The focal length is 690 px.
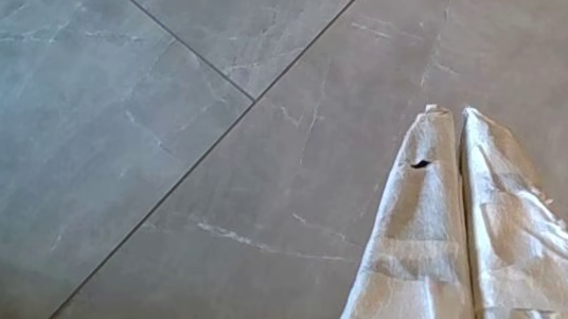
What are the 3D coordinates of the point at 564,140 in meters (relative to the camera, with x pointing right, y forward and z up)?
(0.293, 0.686, 0.020)

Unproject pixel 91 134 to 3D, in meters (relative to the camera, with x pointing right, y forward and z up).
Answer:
(-0.201, 0.771, 0.027)

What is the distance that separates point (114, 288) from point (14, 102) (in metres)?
0.24

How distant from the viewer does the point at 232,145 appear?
74.2 cm

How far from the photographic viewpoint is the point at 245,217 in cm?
71.5

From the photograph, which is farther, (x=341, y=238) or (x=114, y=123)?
(x=114, y=123)

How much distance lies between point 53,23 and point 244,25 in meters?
0.22

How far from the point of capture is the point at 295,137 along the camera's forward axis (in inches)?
28.95

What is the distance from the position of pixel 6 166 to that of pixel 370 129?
0.39 metres

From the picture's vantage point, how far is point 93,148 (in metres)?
0.77

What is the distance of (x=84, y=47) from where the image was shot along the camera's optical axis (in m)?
0.81

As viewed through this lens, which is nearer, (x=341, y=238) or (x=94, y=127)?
(x=341, y=238)

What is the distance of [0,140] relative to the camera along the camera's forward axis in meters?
0.79

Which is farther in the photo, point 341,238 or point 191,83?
point 191,83

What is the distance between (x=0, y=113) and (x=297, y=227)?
0.35 m

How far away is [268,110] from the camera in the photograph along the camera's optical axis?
749 millimetres

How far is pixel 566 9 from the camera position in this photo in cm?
73.2

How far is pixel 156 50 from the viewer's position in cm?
79.2

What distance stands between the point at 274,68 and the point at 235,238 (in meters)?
0.19

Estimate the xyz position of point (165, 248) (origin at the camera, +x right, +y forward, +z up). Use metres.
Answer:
(-0.116, 0.718, -0.090)

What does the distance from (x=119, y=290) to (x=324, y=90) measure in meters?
0.29
